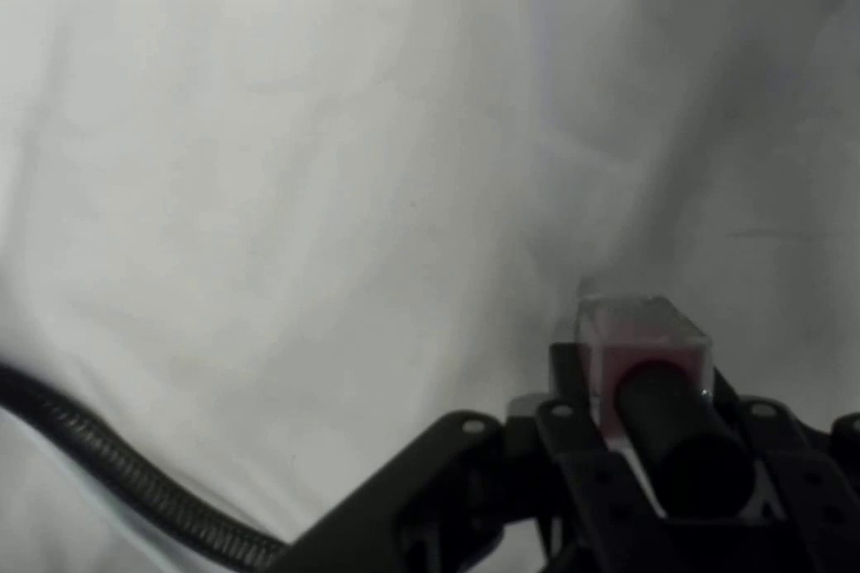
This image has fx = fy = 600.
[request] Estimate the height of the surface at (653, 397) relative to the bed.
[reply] Approx. 6.9 centimeters.
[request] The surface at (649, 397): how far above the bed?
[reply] Approx. 6.9 centimeters.
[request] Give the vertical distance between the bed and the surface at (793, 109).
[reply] Approx. 0.0 centimeters.
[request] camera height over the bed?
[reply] Approx. 19.0 centimeters.
